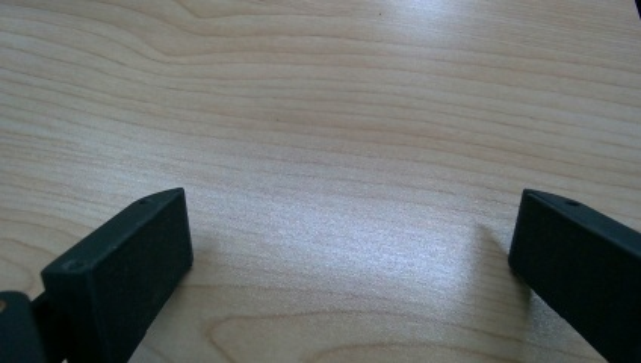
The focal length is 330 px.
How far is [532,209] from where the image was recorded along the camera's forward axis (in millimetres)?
85

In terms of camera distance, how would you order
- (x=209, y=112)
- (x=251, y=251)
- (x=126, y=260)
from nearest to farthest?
1. (x=126, y=260)
2. (x=251, y=251)
3. (x=209, y=112)

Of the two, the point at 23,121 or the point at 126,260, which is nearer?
the point at 126,260

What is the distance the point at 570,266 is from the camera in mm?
75

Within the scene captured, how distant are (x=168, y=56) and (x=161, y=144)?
5.4cm

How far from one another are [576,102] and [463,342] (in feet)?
0.391

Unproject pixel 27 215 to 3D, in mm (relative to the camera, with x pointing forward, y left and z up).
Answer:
(126, 112, -13)

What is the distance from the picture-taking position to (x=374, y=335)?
10.5cm

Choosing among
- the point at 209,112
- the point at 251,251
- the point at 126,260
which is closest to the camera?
the point at 126,260

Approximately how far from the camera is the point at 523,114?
0.144 m

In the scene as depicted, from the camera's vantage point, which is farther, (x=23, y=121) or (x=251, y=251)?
(x=23, y=121)

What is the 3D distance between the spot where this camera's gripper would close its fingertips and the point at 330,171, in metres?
0.022

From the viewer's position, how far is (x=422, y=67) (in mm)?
157

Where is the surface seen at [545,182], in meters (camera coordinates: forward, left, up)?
(0.131, -0.090, 0.000)

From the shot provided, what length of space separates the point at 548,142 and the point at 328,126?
0.304 ft

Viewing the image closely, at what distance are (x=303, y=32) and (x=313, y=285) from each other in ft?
0.412

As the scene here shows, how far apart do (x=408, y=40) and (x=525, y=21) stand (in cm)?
6.4

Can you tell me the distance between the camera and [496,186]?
128 mm

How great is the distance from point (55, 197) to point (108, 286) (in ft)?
0.313

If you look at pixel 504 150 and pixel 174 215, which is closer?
pixel 174 215

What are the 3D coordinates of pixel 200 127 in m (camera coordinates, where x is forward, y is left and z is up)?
(0.146, 0.053, 0.024)

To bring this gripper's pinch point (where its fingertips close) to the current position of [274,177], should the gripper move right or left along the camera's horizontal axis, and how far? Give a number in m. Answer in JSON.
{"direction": "left", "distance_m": 0.027}

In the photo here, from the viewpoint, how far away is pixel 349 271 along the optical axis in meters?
0.114

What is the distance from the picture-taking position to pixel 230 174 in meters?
0.135

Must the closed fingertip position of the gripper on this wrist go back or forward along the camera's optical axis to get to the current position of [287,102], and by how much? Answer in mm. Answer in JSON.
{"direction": "forward", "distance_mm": 36}

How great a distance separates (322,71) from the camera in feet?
0.512

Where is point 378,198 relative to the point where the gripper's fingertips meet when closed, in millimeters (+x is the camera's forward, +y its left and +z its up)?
(14, -14, 0)
